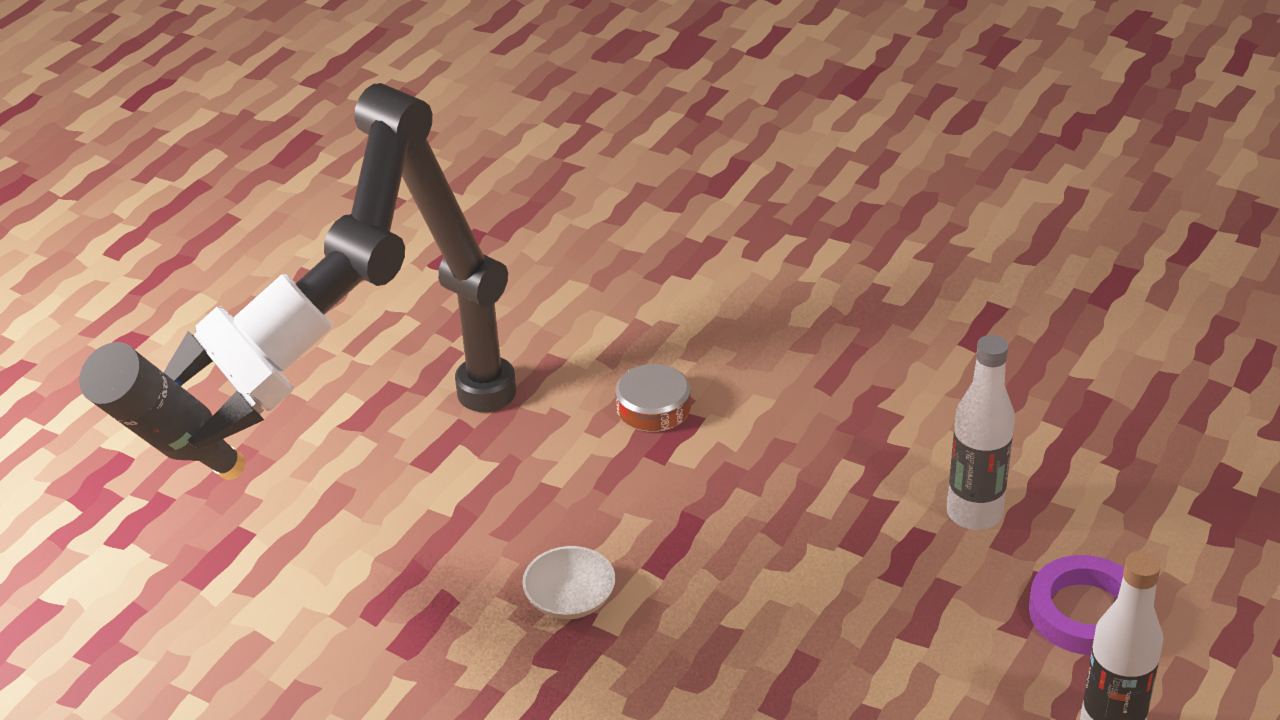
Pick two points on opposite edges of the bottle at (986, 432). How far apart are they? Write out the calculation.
True size ≈ 5.9 cm
Edges: (954, 429), (1012, 435)
Size in pixels = √((1012 - 954)² + (435 - 429)²) = 58 px
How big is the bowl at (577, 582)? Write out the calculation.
True size ≈ 9.4 cm
Edges: (522, 582), (614, 582)
Size in pixels = 614 - 522 = 92 px
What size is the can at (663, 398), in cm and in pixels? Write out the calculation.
True size ≈ 8.3 cm
Edges: (616, 398), (690, 398)
Size in pixels = 690 - 616 = 74 px
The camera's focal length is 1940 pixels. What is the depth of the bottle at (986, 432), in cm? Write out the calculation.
Distance = focal length × true size / size in pixels = 1940 × 5.9 / 58 = 197.3 cm
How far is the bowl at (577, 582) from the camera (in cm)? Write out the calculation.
Distance = focal length × true size / size in pixels = 1940 × 9.4 / 92 = 198.2 cm
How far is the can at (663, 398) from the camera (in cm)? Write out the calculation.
Distance = focal length × true size / size in pixels = 1940 × 8.3 / 74 = 217.6 cm
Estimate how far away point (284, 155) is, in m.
2.633
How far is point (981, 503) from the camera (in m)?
2.027
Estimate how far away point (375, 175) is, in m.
1.860
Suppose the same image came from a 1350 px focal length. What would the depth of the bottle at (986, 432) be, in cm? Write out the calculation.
Distance = focal length × true size / size in pixels = 1350 × 5.9 / 58 = 137.3 cm
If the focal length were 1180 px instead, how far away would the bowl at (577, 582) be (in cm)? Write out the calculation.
Distance = focal length × true size / size in pixels = 1180 × 9.4 / 92 = 120.6 cm
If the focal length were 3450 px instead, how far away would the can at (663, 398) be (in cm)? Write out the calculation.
Distance = focal length × true size / size in pixels = 3450 × 8.3 / 74 = 387.0 cm
